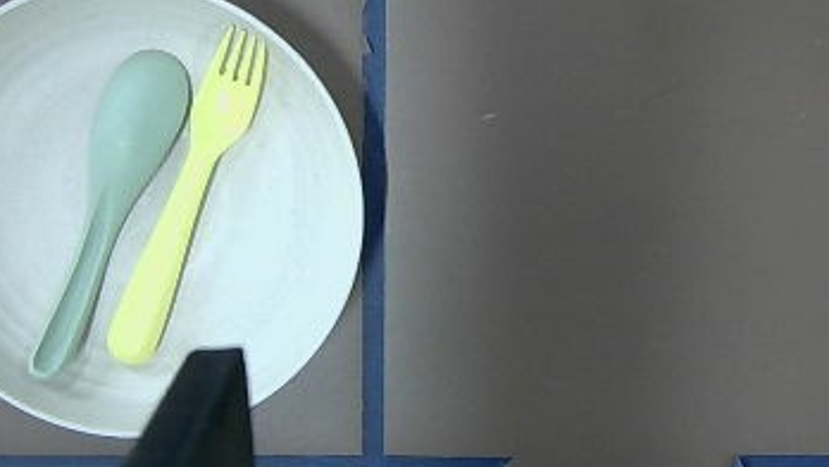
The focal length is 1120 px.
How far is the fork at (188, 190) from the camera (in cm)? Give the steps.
Physical span ≈ 15.5 cm
Edge pixels: (119, 358), (254, 35)
Span in pixels = √((254 - 119)² + (358 - 35)²) = 350 px
Distance = focal length × physical span / span in pixels = 1120 × 15.5 / 350 = 49.6 cm
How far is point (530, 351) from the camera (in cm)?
50.5
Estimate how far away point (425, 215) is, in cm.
49.5
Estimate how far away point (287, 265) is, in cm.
49.6
